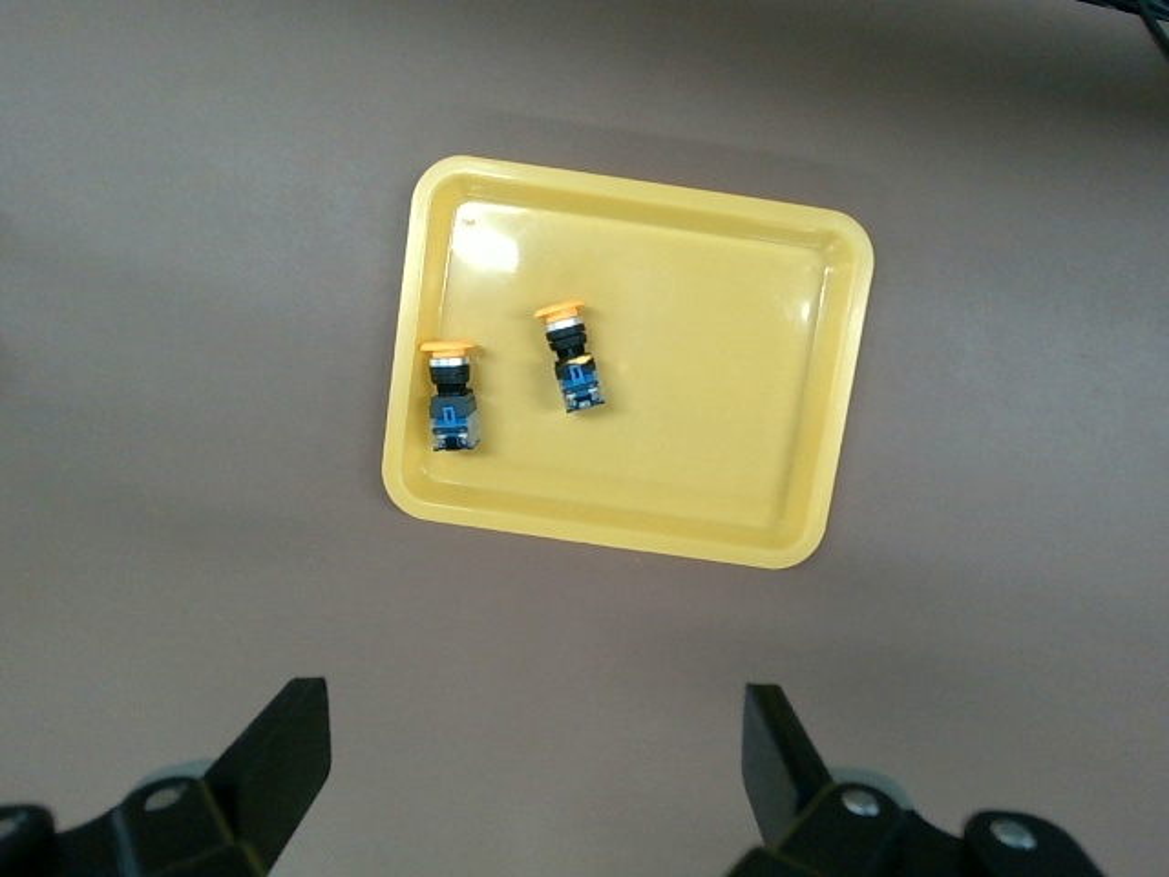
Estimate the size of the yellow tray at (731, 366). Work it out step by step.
True size ≈ 33.8 cm
Edge pixels: (396, 330), (850, 396)
Size in pixels = √((850 − 396)² + (396 − 330)²) = 459 px
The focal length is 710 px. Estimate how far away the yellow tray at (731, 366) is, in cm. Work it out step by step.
Distance = focal length × true size ÷ size in pixels = 710 × 33.8 ÷ 459 = 52.3 cm
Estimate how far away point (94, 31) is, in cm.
51.9
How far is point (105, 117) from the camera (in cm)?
52.6
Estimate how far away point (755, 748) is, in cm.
13.7
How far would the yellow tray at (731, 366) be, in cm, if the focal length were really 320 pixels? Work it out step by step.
Distance = focal length × true size ÷ size in pixels = 320 × 33.8 ÷ 459 = 23.6 cm
